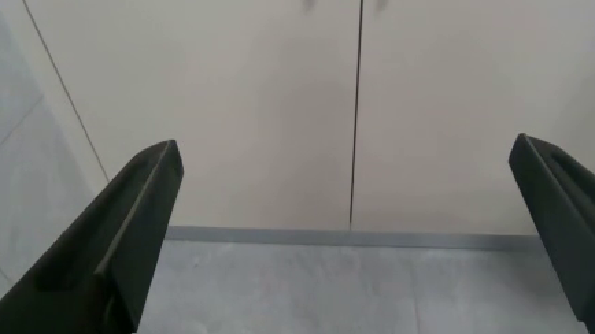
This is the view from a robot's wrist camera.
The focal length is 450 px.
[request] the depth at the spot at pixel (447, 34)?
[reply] about 51.6 centimeters
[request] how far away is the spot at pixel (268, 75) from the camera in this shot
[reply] about 57.6 centimeters
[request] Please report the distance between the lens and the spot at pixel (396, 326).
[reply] about 75.2 centimeters
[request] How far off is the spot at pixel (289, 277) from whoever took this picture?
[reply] about 82.8 centimeters
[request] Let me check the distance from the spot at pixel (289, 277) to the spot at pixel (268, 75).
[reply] about 40.9 centimeters
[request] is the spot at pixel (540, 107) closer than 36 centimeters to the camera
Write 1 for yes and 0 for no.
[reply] 0
